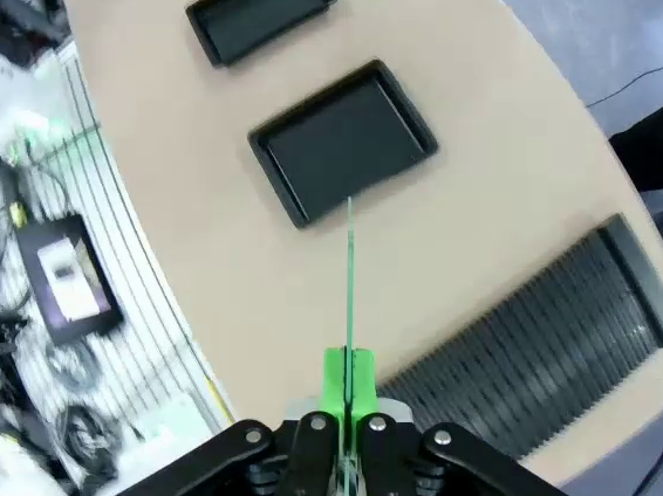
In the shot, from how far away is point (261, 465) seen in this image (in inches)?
3.70

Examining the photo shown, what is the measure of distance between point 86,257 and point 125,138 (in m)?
0.272

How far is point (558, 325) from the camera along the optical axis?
433 mm

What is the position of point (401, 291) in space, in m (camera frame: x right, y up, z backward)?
(0.082, -0.052, -0.487)

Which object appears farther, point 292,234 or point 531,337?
point 292,234

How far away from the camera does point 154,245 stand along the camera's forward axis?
54.1 centimetres

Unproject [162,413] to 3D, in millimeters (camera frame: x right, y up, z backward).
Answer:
(-300, -289, -656)

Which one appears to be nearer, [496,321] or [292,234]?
[496,321]

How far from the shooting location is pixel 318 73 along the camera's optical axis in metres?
0.521

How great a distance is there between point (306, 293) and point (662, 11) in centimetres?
210.4

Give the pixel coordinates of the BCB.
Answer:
(350, 260)

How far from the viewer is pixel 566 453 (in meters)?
0.432

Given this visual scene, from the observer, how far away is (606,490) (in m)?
1.171

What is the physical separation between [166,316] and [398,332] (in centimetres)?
41.4

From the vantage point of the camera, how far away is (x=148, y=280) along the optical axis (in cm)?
69.1

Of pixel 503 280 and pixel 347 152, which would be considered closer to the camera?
pixel 503 280

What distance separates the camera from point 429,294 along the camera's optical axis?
1.581ft

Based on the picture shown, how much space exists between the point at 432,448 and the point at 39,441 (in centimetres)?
96.9
